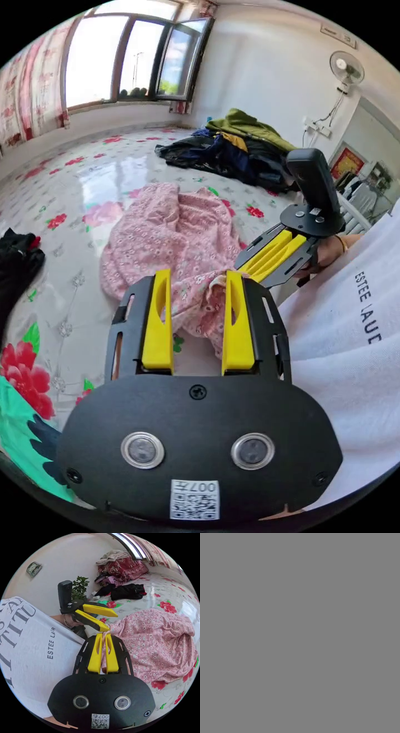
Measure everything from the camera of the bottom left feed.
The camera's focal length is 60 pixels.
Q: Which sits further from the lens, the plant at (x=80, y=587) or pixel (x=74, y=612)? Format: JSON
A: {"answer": "plant at (x=80, y=587)"}
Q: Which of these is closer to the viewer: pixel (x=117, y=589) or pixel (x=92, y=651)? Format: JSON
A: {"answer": "pixel (x=92, y=651)"}
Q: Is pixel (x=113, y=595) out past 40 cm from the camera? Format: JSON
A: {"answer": true}
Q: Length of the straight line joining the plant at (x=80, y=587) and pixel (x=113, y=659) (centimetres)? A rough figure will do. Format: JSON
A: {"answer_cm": 85}
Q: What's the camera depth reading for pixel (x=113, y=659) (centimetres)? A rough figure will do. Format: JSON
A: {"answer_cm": 7}
